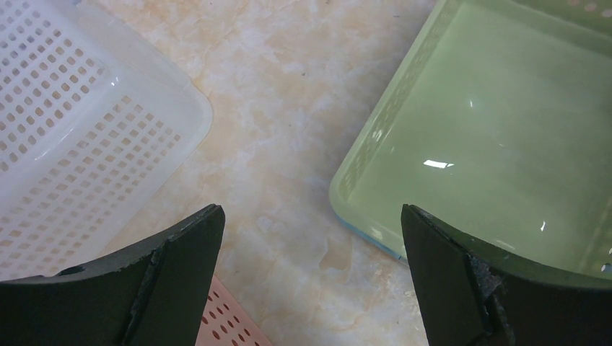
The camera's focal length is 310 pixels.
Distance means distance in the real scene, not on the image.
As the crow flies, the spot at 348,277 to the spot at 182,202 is 18.9 centimetres.
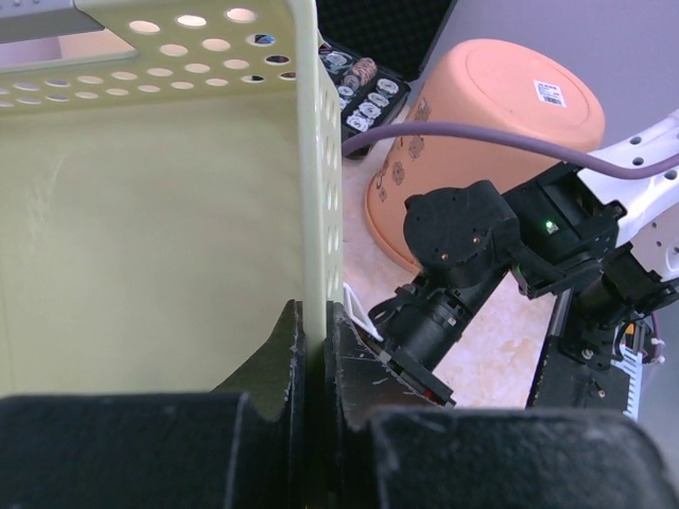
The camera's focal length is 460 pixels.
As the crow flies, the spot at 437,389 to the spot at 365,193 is 40.9 centimetres.
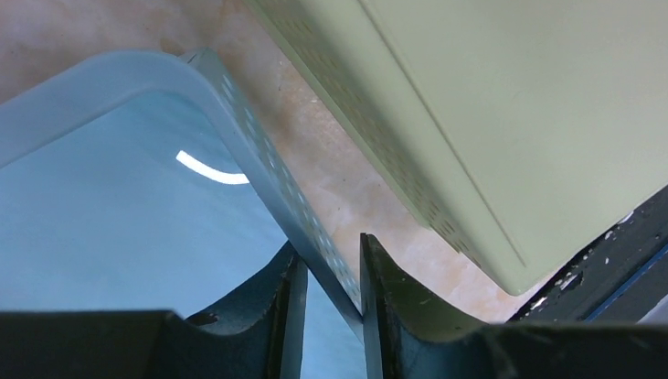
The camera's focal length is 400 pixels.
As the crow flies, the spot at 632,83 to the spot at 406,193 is 11.8 centimetres.
